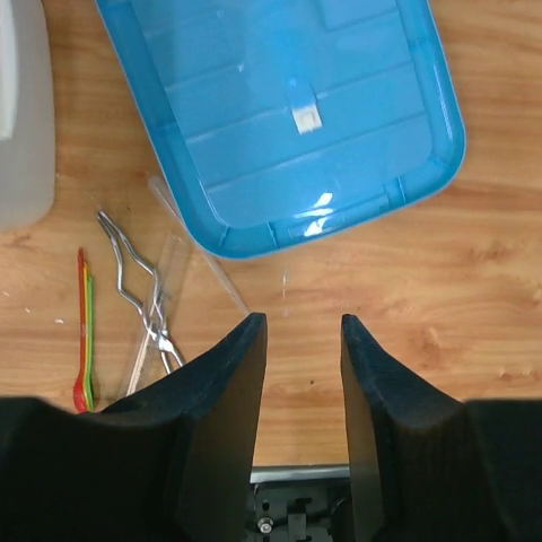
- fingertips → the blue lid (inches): 9.7
